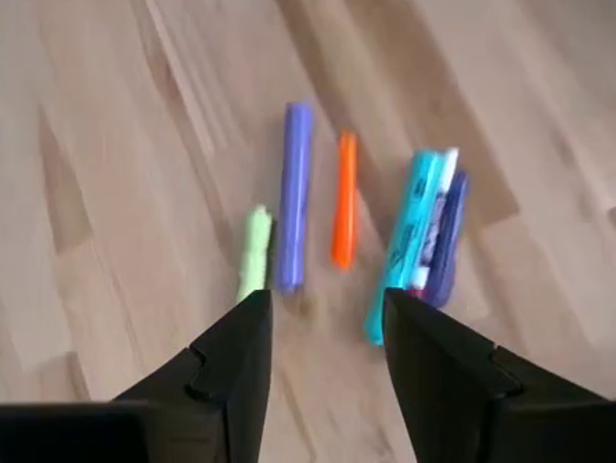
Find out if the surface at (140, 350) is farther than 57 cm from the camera No
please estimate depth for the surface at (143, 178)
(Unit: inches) 12.4 in
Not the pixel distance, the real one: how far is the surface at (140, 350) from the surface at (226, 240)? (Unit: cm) 9.4 cm
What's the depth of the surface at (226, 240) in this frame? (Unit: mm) 303 mm
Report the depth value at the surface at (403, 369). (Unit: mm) 91 mm
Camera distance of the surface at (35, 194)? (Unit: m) 0.323 m
